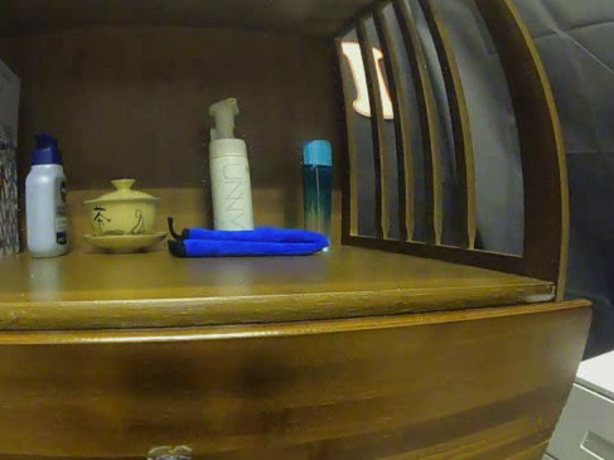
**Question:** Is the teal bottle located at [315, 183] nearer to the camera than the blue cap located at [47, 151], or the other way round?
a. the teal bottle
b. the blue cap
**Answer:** b

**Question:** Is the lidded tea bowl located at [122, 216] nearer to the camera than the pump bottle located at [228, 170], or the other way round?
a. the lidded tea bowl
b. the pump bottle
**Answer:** a

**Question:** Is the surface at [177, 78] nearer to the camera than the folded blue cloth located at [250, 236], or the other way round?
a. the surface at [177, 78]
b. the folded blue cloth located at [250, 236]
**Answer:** b

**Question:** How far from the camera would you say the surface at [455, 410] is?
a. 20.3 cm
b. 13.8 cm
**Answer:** a

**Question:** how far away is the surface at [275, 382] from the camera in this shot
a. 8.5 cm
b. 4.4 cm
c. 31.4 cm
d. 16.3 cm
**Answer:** d

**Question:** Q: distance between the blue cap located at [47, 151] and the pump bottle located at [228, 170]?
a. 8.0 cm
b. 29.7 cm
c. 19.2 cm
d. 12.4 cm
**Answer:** c

